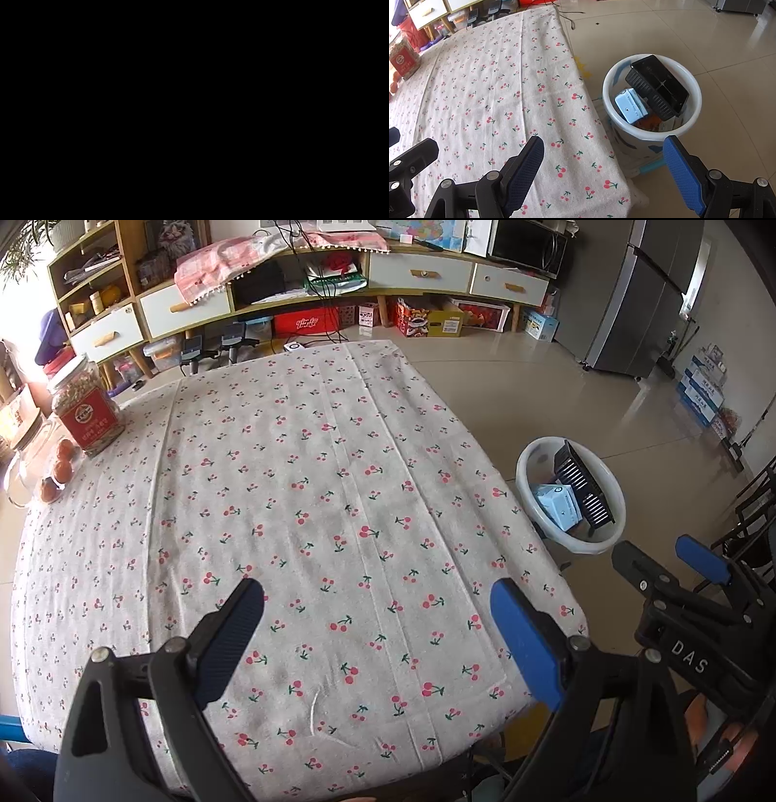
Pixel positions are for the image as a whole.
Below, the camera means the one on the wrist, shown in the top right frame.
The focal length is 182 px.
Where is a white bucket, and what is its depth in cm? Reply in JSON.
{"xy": [691, 86], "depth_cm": 33.2}
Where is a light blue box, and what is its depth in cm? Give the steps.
Pixel: (629, 108)
Edges: (621, 91), (639, 119)
Apparent size = sqrt((639 - 621)^2 + (119 - 91)^2) = 33 px
Actual size: about 5.3 cm
Depth = focal length * actual size / apparent size = 182 * 5.3 / 33 = 29.2 cm
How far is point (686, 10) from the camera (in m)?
1.159
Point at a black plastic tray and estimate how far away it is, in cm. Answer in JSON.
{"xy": [657, 86], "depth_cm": 29.1}
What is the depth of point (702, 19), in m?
1.098
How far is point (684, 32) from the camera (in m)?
0.972
